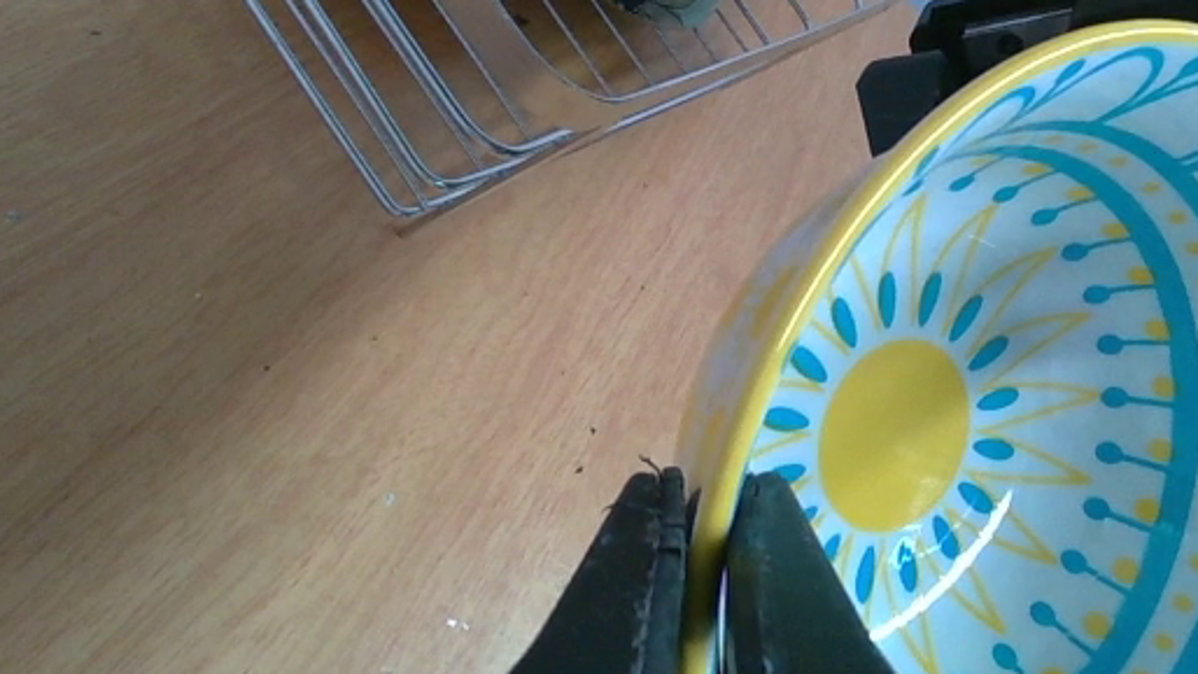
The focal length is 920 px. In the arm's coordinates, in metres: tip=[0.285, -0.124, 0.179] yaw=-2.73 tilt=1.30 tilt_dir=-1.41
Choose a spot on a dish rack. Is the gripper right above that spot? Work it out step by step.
Dish rack: pixel (430, 134)
Going straight down, the gripper lands: below the image
Offset right in the image ≈ 0.010 m
Offset up in the image ≈ 0.205 m
Image right, in the arm's axes = (cos(yaw), sin(yaw)) = (cos(-2.73), sin(-2.73)) = (-0.916, -0.400)
Image up, in the arm's axes = (-sin(yaw), cos(yaw)) = (0.400, -0.916)
Move = offset right * image right + offset up * image up = 0.010 * (-0.916, -0.400) + 0.205 * (0.400, -0.916) = (0.073, -0.192) m
New position = tip + move = (0.285, -0.124) + (0.073, -0.192) = (0.358, -0.316) m
Distance to move = sqrt(0.073^2 + (-0.192)^2) = 0.205 m
Lined up (within 0.02 m)? 0.205 >= 0.02, so no
